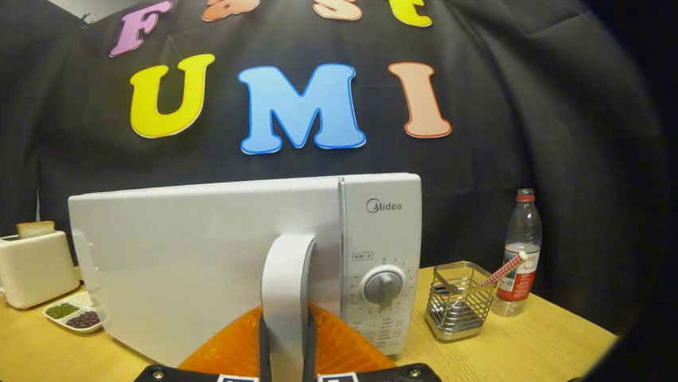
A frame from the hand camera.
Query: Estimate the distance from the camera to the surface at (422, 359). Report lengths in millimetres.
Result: 237 mm.
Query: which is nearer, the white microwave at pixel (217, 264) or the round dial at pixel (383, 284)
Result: The white microwave.
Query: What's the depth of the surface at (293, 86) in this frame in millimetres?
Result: 664 mm.
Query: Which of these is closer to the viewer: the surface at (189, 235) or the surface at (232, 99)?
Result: The surface at (189, 235).
